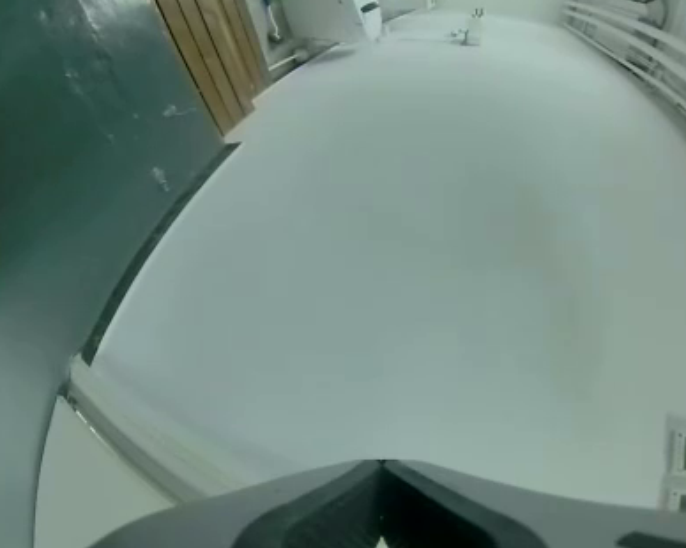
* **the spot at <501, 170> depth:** 0.723 m
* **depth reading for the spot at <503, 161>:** 0.748 m
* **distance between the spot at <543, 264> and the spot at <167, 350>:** 0.932 m
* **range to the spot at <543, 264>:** 0.520 m
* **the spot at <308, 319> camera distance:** 0.561 m
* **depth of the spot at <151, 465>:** 0.421 m
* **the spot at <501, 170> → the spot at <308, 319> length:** 0.706 m
